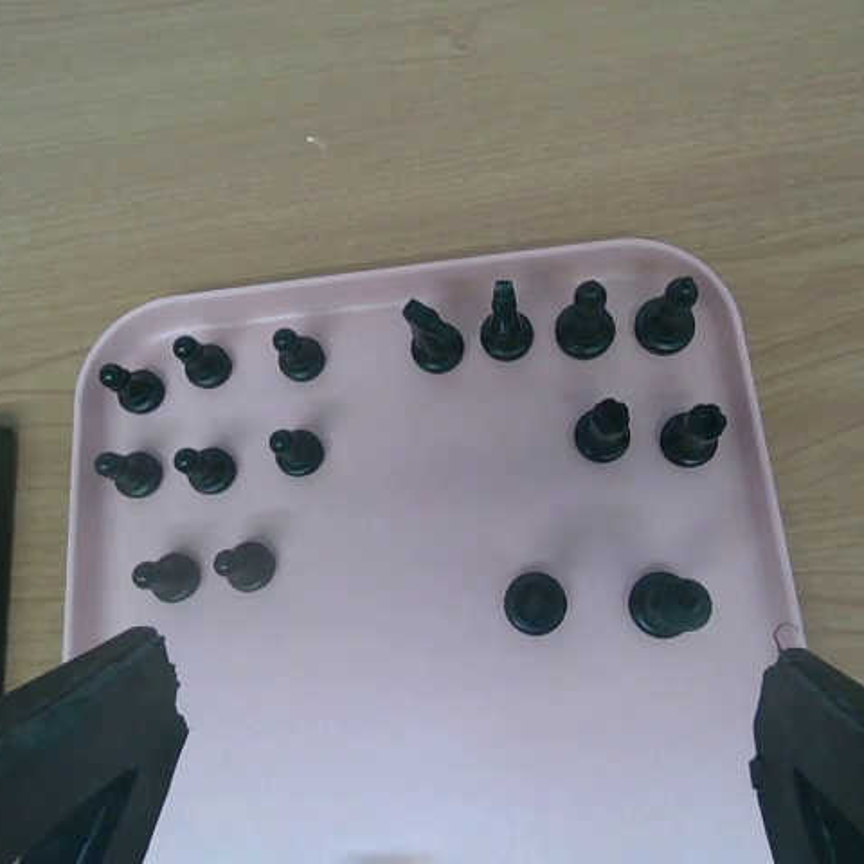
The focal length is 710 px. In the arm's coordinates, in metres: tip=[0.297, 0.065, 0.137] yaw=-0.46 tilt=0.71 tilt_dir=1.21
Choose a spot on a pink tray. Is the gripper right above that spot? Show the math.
Pink tray: at (377, 720)
Spot straight below the gripper: (507, 645)
Offset right in the image ≈ -0.040 m
Offset up in the image ≈ -0.022 m
Image right, in the arm's axes = (cos(yaw), sin(yaw)) = (cos(-0.46), sin(-0.46)) = (0.896, -0.444)
Image up, in the arm's axes = (-sin(yaw), cos(yaw)) = (0.444, 0.896)
Move = offset right × image right + offset up × image up = -0.040 × (0.896, -0.444) + (-0.022) × (0.444, 0.896) = (-0.046, -0.002) m
Goal = tip + move = (0.297, 0.065) + (-0.046, -0.002) = (0.251, 0.063) m
Length of the move = √((-0.046)² + (-0.002)²) = 0.046 m
Lined up (within 0.02 m)? 0.046 ≥ 0.02, so no
